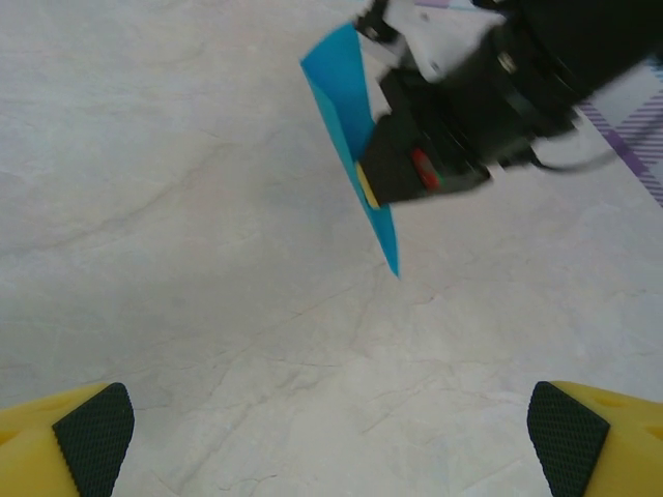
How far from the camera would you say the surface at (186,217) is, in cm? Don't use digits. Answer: thirty-four centimetres
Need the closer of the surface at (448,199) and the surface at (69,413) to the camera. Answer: the surface at (69,413)
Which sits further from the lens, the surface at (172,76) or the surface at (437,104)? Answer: the surface at (172,76)
